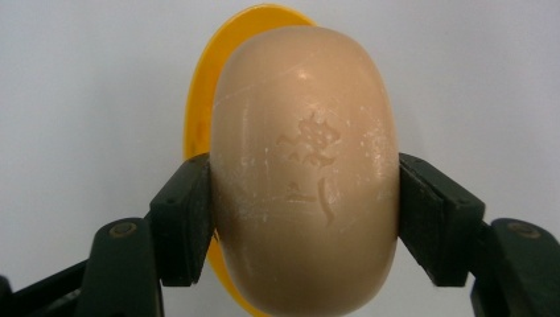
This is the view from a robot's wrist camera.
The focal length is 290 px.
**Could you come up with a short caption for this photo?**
A smooth tan bar of soap between two black gripper fingers.

**In this picture, how far from the camera is the orange dish seen at (198, 119) in metres? Leave out the unit.**
0.119

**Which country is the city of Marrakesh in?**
Marrakesh is in Morocco.

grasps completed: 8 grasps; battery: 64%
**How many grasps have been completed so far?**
8 grasps

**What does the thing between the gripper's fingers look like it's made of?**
It looks like it's made of solid soap.

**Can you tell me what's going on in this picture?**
A black two-fingered gripper is on either side of a tan bar of soap with marks pressed into its top, above a yellow-orange dish on a pale surface.

